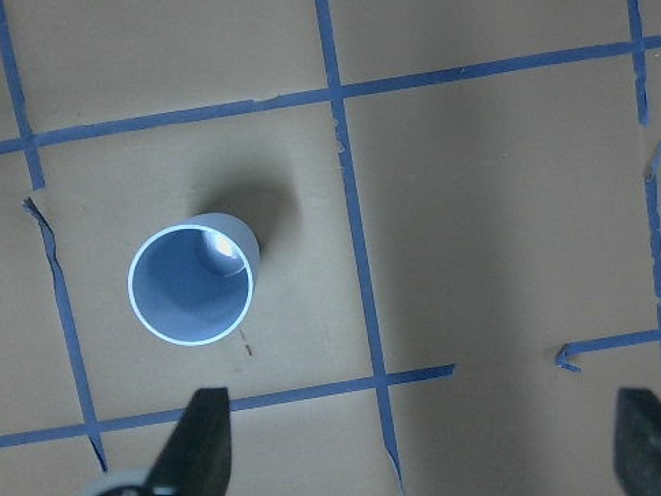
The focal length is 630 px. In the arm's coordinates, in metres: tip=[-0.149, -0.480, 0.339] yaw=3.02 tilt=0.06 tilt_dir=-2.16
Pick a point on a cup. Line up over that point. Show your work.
Cup: pixel (191, 284)
Where the gripper would land: (377, 221)
Gap right in the image ≈ -0.145 m
Gap up in the image ≈ -0.043 m
Image right, in the arm's axes = (cos(yaw), sin(yaw)) = (cos(3.02), sin(3.02)) = (-0.993, 0.121)
Image up, in the arm's axes = (-sin(yaw), cos(yaw)) = (-0.121, -0.993)
Move = gap right · image right + gap up · image up = -0.145 · (-0.993, 0.121) + (-0.043) · (-0.121, -0.993) = (0.149, 0.025) m
Goal = tip + move = (-0.149, -0.480) + (0.149, 0.025) = (0.000, -0.455) m
Length of the move = √(0.149² + 0.025²) = 0.151 m
Lined up before the move (within 0.02 m)? 0.151 ≥ 0.02, so no
